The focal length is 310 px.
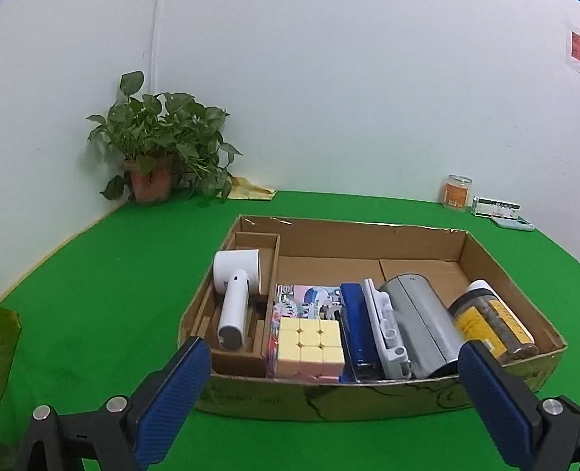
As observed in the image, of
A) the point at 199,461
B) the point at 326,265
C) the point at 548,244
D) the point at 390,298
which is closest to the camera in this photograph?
the point at 199,461

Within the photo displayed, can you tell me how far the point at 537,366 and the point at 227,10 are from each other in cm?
105.3

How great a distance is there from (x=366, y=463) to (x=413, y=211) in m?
0.718

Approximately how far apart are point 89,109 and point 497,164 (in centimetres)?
121.2

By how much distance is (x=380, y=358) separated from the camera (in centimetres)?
23.3

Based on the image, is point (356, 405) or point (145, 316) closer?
point (356, 405)

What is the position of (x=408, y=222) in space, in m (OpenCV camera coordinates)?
(0.300, -0.036, 0.739)

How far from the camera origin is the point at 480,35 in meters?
0.657

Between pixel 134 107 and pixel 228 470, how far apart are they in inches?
30.83

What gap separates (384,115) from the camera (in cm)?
81.5

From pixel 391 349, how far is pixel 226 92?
838 mm

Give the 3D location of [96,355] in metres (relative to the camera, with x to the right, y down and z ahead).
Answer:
(-0.256, 0.147, 0.317)

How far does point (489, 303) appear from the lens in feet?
0.933

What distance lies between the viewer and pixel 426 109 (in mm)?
789

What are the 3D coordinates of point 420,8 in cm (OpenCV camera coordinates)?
(34.8, -67.8, 65.6)

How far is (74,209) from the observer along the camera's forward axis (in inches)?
24.97

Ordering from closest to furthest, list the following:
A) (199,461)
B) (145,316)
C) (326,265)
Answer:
(199,461) < (145,316) < (326,265)

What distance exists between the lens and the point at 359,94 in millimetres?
799

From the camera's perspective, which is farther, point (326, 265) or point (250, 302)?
point (326, 265)

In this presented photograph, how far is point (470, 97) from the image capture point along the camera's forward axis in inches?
29.55

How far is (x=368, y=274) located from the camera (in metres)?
0.490

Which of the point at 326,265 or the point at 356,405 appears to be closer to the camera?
the point at 356,405

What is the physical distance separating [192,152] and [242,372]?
626 mm
